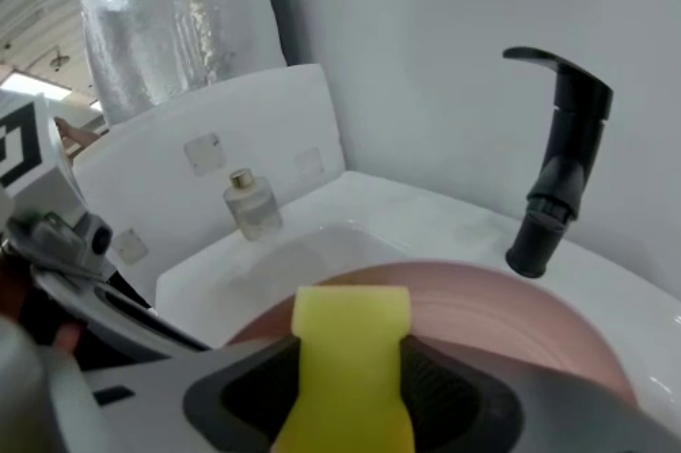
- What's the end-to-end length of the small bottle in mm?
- 93 mm
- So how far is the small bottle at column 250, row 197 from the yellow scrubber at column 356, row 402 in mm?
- 254 mm
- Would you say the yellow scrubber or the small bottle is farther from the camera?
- the small bottle
